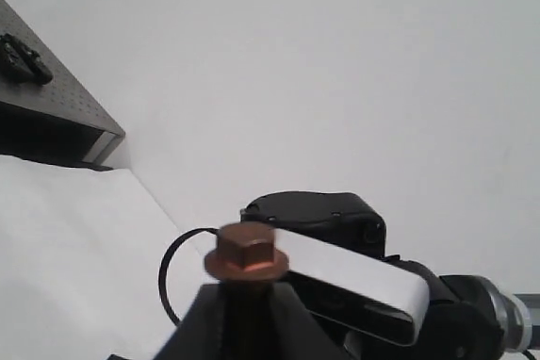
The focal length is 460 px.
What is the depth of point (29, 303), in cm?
44.1
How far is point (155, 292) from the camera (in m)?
0.63
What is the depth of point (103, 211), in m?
0.70
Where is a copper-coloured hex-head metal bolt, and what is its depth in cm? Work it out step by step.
Position in the image: (245, 256)
Edges: (246, 222), (246, 281)
Size in the image = 281 - 222 = 59 px
Real size ≈ 1.4 cm
Distance = focal length * real size / size in the image = 460 * 1.4 / 59 = 10.9 cm
